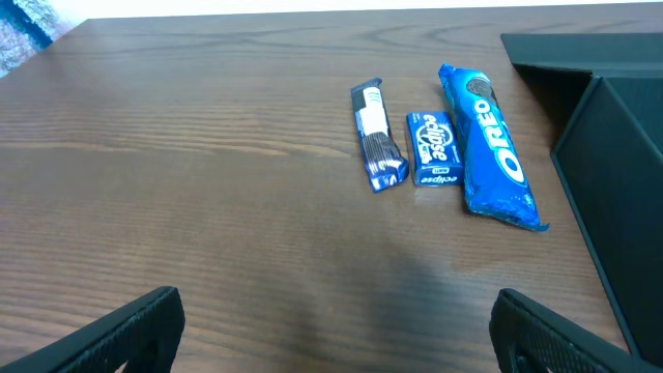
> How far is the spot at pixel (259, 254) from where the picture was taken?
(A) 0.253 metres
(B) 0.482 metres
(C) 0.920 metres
A
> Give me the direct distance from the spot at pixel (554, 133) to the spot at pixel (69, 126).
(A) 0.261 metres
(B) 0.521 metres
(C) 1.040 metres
B
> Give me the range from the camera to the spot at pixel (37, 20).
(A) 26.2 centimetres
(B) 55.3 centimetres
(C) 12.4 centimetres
B
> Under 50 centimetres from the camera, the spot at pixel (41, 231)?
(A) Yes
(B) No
A
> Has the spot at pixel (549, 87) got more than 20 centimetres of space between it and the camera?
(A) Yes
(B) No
A
